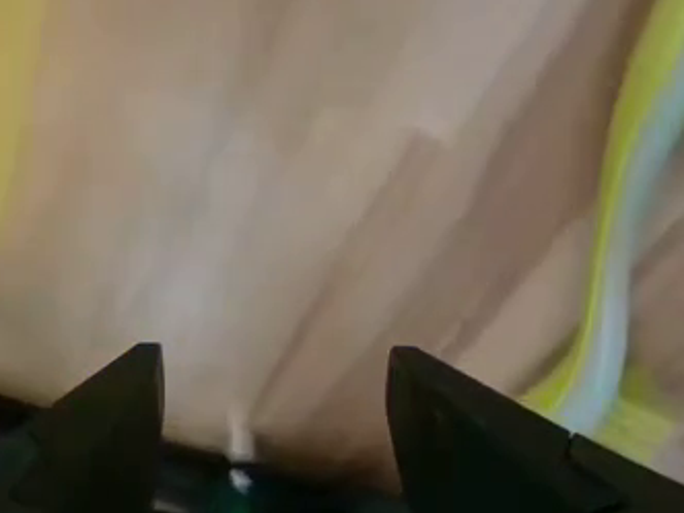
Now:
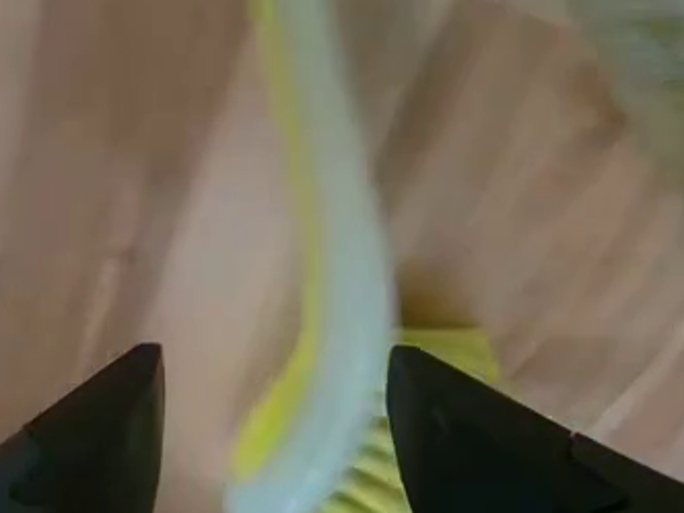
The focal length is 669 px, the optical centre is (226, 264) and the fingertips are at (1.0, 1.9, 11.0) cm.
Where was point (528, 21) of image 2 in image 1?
out of view
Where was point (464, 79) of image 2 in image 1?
[671, 253]
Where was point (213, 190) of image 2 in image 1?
[528, 287]
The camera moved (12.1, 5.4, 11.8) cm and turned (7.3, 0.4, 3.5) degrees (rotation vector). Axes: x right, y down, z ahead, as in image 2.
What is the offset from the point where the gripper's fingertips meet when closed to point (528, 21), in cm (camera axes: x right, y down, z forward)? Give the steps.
Same point in image 1: out of view, so can't triangulate
Depth ~ 13.0 cm
Right of the camera = (x - centre x) * depth / focal length = (528 - 226) * 13.0 / 669 = 5.9 cm
Down from the camera = (y - centre y) * depth / focal length = (21 - 264) * 13.0 / 669 = -4.7 cm
From the fingertips = (right, down, depth) - fingertips = (5.9, -4.7, 13.0) - (1.0, 1.9, 11.0) = (4.9, -6.6, 2.0) cm
Between the fingers? no
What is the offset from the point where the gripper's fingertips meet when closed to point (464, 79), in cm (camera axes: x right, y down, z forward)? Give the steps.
Same point in image 1: (671, 253)
Lens distortion: small
Corrected for the turn = (671, 253) rotated by (-7.3, -0.4, -3.5) degrees = (667, 311)
Parallax in y = 311 - 79 = 232 px
Pixels from centre = 311 - 264 = 47 px
Depth = (focal length * move down - pixels from centre * move ahead) / parallax = (669 * 5.4 - 47 * 11.8) / 232 = (3612.6 - 554.6) / 232 = 3058 / 232 = 13.2 cm
Right of the camera = (x - centre x) * depth / focal length = (464 - 226) * 13.2 / 669 = 4.7 cm
Down from the camera = (y - centre y) * depth / focal length = (79 - 264) * 13.2 / 669 = -3.7 cm
From the fingertips = (right, down, depth) - fingertips = (4.7, -3.7, 13.2) - (1.0, 1.9, 11.0) = (3.7, -5.6, 2.2) cm
Between the fingers? no
